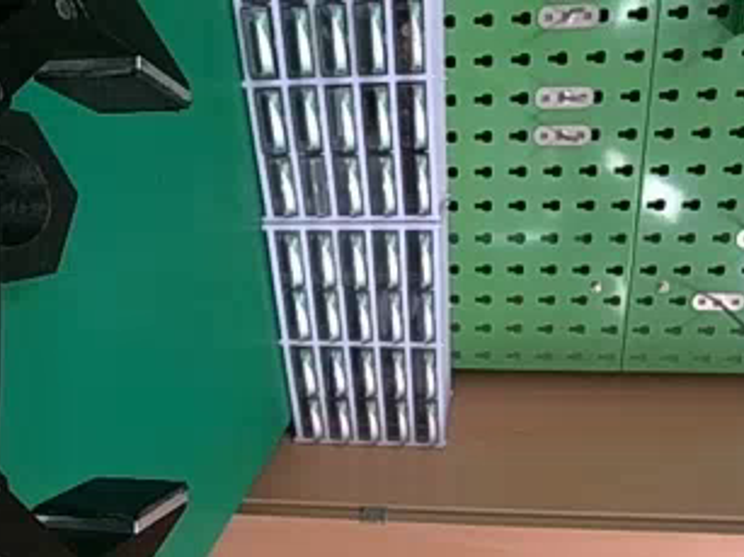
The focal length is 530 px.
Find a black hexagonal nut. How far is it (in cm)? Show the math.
Location: (35, 190)
Endpoints: (32, 120), (41, 275)
Size in the image = √((41 - 32)² + (275 - 120)²) = 155 px
Actual size ≈ 8.2 cm
Depth = focal length × actual size / size in the image = 530 × 8.2 / 155 = 28.0 cm
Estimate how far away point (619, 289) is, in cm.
80.5
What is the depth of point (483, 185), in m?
0.769
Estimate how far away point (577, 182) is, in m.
0.754
